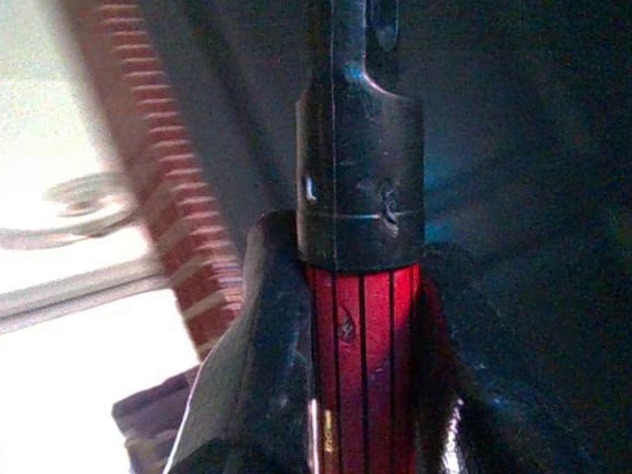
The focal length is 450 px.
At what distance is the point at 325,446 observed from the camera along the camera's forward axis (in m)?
0.080

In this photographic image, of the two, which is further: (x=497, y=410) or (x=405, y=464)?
(x=405, y=464)

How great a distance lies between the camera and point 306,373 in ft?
0.205

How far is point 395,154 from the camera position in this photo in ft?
0.222

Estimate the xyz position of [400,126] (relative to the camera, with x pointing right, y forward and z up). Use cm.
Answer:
(1.3, 6.7, 1.7)

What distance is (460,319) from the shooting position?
67 millimetres

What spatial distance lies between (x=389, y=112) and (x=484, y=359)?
3.8 centimetres

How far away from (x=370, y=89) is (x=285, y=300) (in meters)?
0.035

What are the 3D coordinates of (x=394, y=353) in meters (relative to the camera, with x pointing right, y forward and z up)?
(0.013, 0.073, -0.019)

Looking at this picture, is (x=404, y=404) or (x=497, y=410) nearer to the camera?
(x=497, y=410)

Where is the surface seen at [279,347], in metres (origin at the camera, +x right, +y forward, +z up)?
(-0.005, 0.063, -0.016)

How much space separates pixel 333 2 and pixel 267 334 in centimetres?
4.9

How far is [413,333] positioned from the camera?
75mm

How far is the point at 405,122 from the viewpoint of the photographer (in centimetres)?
6.7

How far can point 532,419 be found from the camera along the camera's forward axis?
0.180ft

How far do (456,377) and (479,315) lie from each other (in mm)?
12

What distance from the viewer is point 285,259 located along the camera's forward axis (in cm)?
8.0

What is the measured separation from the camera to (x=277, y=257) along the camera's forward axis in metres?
0.080

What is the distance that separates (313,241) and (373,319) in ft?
0.052
